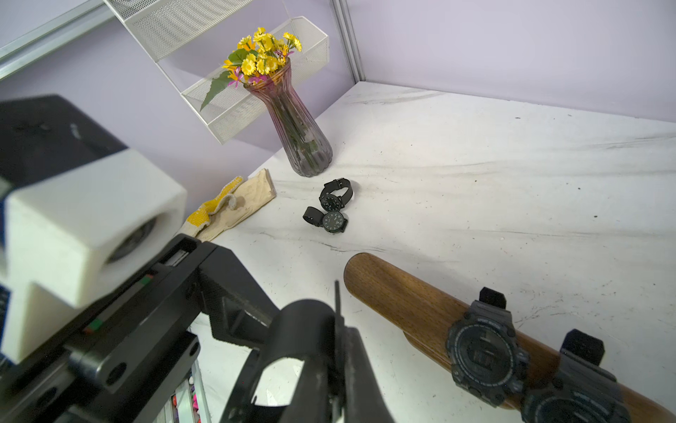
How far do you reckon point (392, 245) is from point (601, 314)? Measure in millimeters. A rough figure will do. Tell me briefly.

Estimated: 227 millimetres.

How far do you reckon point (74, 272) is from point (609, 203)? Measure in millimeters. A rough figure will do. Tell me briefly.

Estimated: 475 millimetres.

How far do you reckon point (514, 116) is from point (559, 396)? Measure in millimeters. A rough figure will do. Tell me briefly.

Estimated: 435 millimetres.

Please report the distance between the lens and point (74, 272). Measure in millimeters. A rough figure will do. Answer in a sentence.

I'd say 60 millimetres.

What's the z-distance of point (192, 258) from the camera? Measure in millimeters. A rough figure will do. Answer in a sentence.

Point (192, 258) sits about 132 millimetres away.

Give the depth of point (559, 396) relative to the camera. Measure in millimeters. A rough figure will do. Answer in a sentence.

It's 151 millimetres away.

